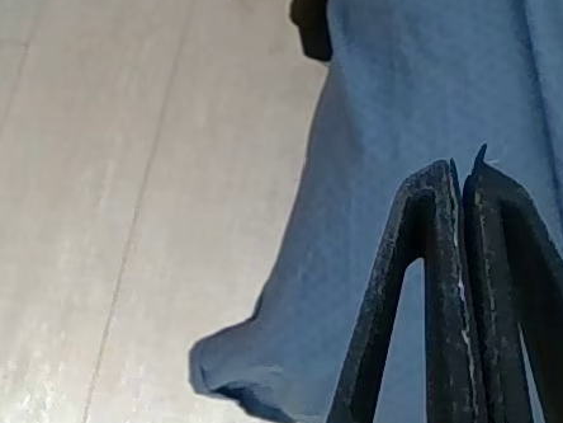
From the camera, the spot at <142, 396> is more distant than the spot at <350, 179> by 0.572 m.
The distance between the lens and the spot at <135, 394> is 1.011 m.
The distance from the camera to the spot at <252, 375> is 0.512 m.
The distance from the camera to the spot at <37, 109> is 1.148 m.
